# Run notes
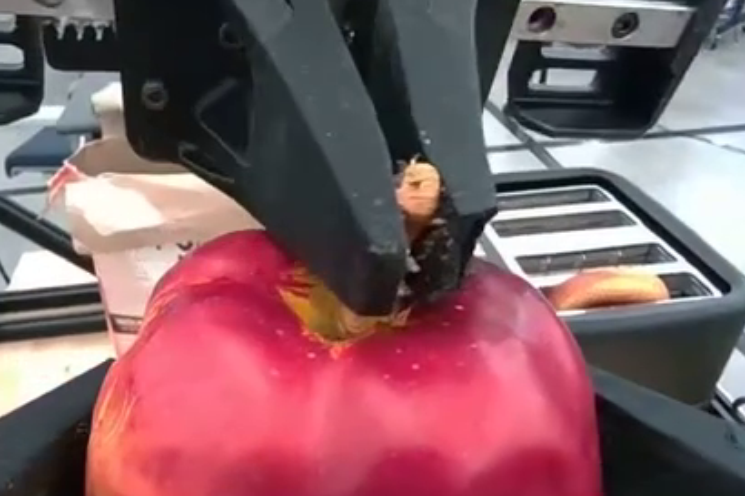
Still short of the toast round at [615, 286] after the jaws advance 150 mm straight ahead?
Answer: Yes
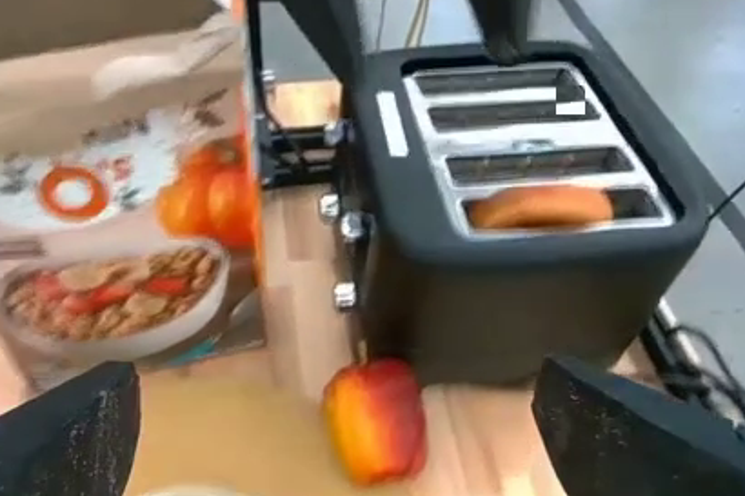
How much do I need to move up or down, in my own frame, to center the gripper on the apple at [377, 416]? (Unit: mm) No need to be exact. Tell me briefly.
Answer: 178 mm down.
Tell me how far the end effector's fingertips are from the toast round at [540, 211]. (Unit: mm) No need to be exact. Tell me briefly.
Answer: Distance is 317 mm.
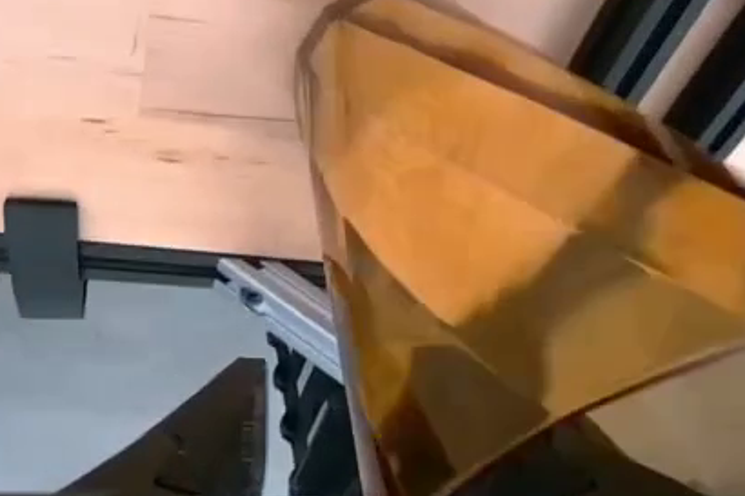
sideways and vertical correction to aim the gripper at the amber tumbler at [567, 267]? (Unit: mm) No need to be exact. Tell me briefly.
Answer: Adjust 33 mm to the right and 24 mm up.
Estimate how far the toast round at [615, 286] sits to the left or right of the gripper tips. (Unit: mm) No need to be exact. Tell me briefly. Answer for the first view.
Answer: Maybe 239 mm to the right.
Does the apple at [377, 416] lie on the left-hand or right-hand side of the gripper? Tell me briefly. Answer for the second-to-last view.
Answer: Right, that's it.
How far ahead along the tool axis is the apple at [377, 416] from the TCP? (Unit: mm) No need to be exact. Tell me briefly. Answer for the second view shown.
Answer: Roughly 246 mm ahead of the tips.
